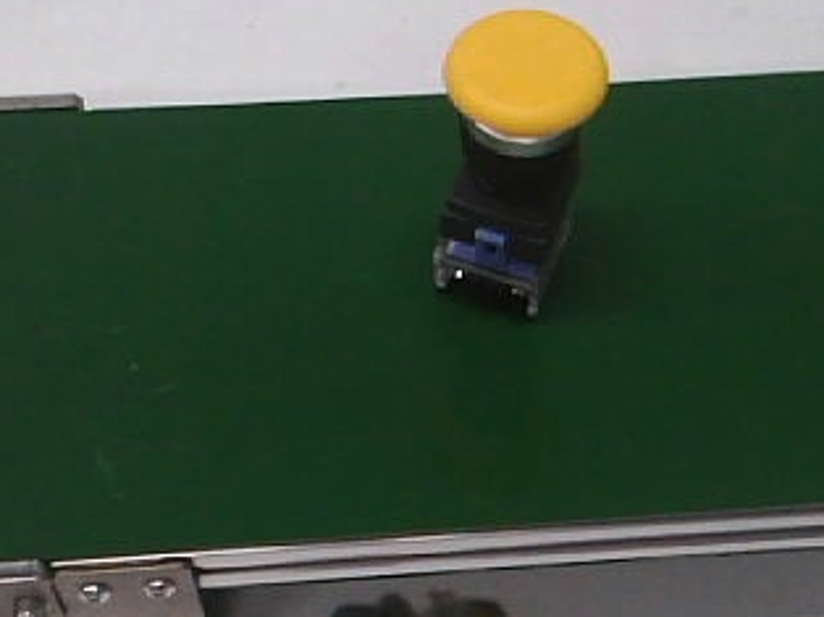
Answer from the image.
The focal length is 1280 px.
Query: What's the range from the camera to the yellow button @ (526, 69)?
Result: 28.9 cm
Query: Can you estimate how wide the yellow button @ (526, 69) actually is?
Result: 3.6 cm
